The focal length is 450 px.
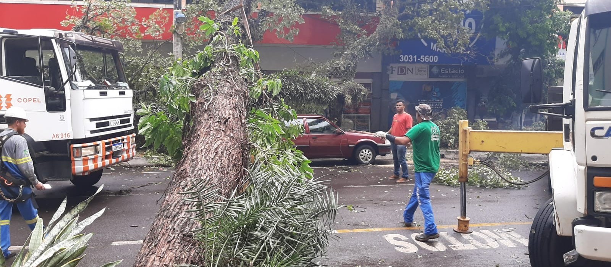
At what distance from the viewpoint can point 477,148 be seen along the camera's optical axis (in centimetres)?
565

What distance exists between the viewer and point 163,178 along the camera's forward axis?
1066cm

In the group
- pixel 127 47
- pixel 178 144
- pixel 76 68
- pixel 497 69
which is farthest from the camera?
pixel 497 69

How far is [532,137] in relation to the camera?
528 cm

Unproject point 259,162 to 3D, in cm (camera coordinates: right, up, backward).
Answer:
(-43, -27, -423)

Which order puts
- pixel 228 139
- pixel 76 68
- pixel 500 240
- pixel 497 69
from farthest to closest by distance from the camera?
1. pixel 497 69
2. pixel 76 68
3. pixel 500 240
4. pixel 228 139

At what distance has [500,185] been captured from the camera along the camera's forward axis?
975 centimetres

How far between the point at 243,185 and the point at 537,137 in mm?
3568

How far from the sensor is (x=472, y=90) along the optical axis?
19.0 m

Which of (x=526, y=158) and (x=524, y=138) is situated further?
(x=526, y=158)

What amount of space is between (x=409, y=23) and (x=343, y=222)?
436 inches

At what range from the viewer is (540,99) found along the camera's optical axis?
405cm

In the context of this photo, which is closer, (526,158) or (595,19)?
(595,19)

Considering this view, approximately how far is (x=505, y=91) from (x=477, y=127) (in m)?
3.33

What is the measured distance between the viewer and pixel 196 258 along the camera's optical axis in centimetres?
296

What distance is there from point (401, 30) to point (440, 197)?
865cm

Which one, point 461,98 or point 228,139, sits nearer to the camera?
point 228,139

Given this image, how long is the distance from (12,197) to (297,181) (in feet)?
12.4

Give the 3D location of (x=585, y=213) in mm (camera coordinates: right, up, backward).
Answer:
(1959, -560, -3168)

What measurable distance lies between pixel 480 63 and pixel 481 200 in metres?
10.8

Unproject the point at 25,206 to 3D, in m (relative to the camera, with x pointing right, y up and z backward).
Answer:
(-3.33, -0.86, -5.37)

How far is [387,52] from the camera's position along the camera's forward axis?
16.9m

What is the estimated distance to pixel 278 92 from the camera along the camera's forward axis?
17.4 ft
